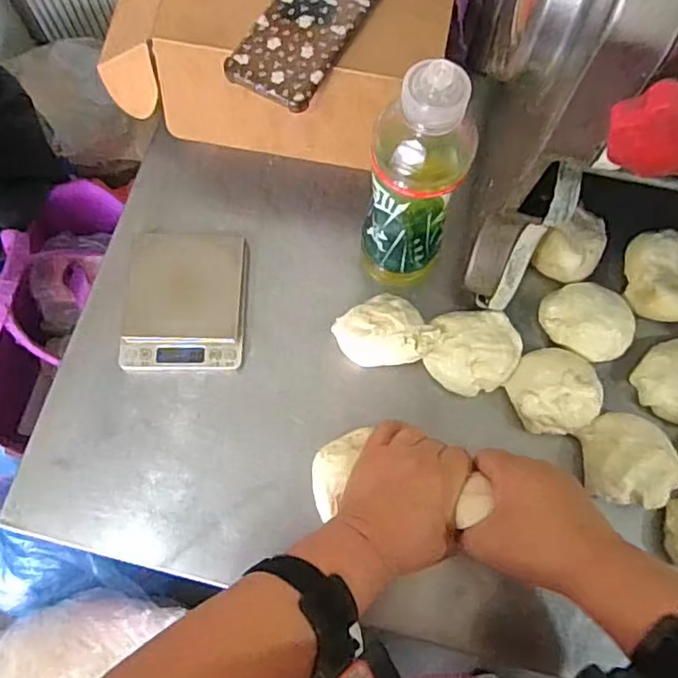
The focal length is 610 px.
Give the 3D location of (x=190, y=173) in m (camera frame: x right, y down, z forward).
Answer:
(-0.143, -0.160, 0.587)

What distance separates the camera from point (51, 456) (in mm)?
505

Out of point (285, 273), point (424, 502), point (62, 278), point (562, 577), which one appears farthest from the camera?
point (62, 278)

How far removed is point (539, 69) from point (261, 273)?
31.6 centimetres

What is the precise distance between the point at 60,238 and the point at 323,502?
1.843ft

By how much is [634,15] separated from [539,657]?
17.71 inches

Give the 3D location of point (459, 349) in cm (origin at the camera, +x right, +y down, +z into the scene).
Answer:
(10.0, 0.8, 50.6)

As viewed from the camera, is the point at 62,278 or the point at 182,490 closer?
the point at 182,490

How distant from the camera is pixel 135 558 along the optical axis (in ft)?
1.59

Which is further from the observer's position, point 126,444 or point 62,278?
point 62,278

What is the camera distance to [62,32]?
44.35 inches

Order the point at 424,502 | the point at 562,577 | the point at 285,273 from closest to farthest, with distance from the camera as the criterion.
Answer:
the point at 562,577 < the point at 424,502 < the point at 285,273

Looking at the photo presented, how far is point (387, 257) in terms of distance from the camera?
1.698ft

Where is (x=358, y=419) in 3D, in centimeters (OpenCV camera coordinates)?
(1.7, 7.2, 54.7)

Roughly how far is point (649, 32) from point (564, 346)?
12.60 inches

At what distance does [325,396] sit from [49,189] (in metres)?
0.49

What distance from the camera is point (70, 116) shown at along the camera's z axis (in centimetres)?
92.4

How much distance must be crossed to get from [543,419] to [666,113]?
1.017ft

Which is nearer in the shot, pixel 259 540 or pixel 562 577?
pixel 562 577

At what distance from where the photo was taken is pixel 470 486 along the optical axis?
0.43 meters

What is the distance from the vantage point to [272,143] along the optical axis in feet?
1.74

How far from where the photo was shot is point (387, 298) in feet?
1.73

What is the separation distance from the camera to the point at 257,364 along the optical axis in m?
0.54
